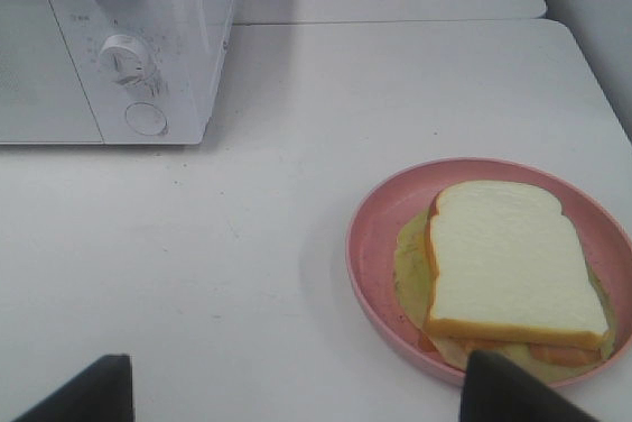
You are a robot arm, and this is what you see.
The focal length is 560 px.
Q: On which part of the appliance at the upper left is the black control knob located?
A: The control knob is not black; it is a whitish-grey colour and is located on the right part of the appliance's front.
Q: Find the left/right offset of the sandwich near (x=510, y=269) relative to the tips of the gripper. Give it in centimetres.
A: 14.9 to the right
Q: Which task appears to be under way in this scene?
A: Possibly assembling a sandwich
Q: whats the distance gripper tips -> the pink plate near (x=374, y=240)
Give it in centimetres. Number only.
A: 34.1
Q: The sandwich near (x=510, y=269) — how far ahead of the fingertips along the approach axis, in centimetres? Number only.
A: 24.4
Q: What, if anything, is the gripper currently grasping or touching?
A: Nothing visible
